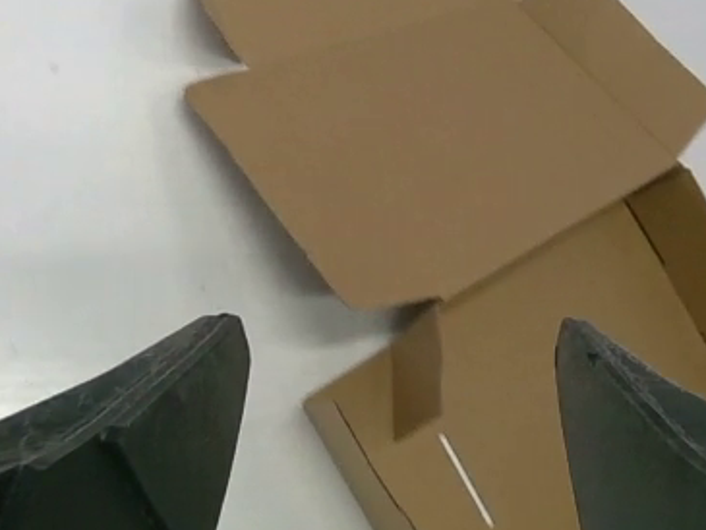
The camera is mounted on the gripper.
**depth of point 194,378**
12.1 centimeters

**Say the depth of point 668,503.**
7.8 centimeters

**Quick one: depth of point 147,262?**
38.5 centimeters

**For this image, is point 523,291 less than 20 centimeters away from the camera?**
No

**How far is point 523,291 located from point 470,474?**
12.8 centimeters

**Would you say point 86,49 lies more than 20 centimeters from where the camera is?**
Yes

